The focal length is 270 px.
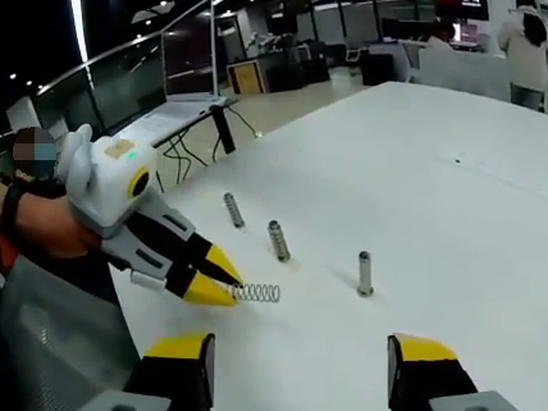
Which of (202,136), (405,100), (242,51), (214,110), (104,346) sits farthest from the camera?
(242,51)

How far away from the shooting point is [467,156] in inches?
16.78

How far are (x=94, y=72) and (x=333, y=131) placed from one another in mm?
6157

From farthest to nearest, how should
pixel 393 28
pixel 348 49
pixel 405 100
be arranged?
1. pixel 348 49
2. pixel 393 28
3. pixel 405 100

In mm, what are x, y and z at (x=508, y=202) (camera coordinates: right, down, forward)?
(359, -10, 301)

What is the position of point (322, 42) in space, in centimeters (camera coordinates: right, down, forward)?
(90.1, -330.5, 470.8)

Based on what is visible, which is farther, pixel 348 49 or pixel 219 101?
pixel 348 49

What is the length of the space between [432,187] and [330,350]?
0.302m

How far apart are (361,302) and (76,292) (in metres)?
0.369

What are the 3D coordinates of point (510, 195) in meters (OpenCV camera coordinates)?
(0.377, -0.023, 0.313)

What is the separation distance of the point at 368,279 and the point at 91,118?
6390mm

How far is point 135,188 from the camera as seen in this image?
0.193 m

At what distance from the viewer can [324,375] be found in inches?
8.03

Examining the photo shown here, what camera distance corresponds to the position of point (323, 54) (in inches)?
187.21

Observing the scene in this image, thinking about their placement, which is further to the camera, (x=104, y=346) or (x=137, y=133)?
(x=137, y=133)

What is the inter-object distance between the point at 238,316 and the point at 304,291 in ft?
0.259

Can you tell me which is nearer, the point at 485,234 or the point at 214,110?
the point at 485,234

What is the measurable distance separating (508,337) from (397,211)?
23.2 cm

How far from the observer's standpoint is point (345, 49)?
472.3 centimetres

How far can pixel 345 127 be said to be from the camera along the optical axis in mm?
658

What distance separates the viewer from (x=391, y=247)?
307 millimetres

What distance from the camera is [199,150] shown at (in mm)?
3194

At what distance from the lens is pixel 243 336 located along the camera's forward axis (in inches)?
10.22
